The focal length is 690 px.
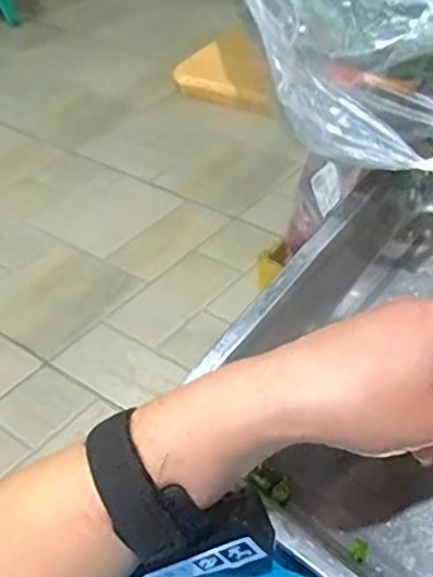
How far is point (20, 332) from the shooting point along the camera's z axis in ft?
4.668

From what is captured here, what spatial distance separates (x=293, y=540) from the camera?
0.360 meters

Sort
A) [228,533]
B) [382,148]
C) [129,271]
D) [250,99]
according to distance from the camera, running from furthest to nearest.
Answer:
1. [129,271]
2. [250,99]
3. [382,148]
4. [228,533]

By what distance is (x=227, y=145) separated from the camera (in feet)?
6.335

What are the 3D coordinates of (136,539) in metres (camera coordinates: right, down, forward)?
(-0.035, 0.110, 0.293)

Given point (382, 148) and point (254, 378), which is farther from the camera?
point (382, 148)

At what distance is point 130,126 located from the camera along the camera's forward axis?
205.9cm

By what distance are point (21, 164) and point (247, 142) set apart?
1.931 ft

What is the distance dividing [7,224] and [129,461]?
1.444m

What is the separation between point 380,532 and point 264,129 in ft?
5.299

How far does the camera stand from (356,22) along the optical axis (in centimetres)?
40.2

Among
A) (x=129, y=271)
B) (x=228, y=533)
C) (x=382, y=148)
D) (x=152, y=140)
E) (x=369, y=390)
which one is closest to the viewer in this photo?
(x=369, y=390)

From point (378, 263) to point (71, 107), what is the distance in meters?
1.804

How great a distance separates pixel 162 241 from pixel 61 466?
130.2 cm

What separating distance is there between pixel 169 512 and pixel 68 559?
0.155 ft

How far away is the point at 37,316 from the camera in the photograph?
144.7cm

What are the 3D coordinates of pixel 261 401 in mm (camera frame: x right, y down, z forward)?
(19, 47, 280)

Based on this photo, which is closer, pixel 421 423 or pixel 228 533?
pixel 421 423

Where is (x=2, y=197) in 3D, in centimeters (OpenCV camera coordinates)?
(-50.6, -20.9, 172.1)

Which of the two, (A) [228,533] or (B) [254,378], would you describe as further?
(A) [228,533]

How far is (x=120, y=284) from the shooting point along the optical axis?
4.861ft

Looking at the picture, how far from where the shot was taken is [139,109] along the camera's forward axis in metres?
2.119

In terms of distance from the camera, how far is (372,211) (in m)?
0.507
